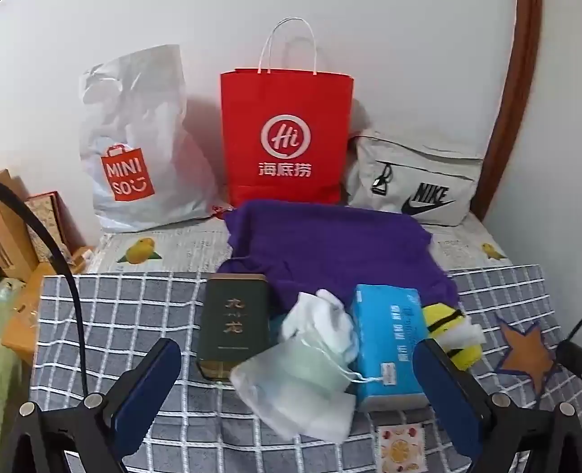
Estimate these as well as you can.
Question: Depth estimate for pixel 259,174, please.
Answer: 51.9 cm

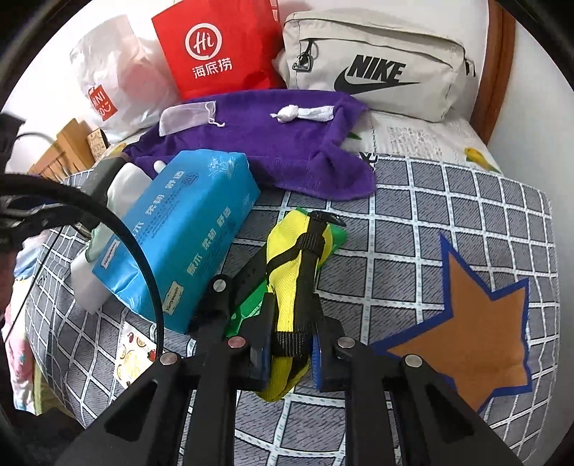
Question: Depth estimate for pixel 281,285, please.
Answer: 10.7 cm

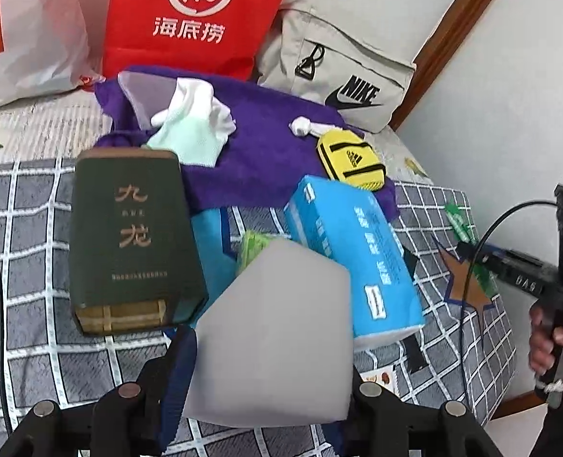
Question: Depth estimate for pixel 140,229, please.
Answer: 15.7 cm

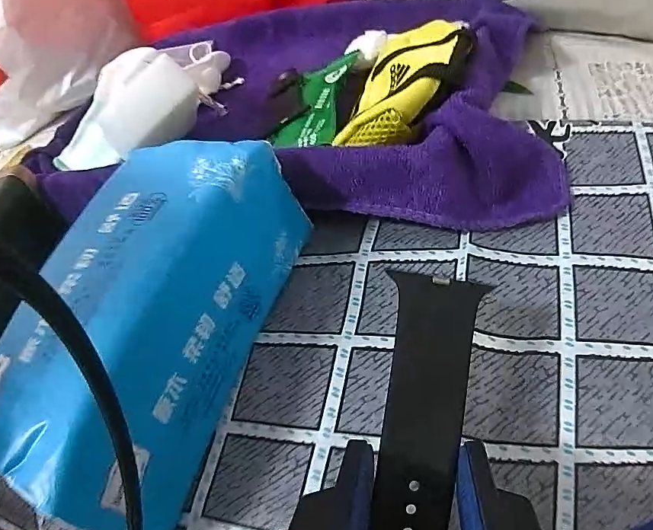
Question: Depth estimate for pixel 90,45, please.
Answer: 43.3 cm

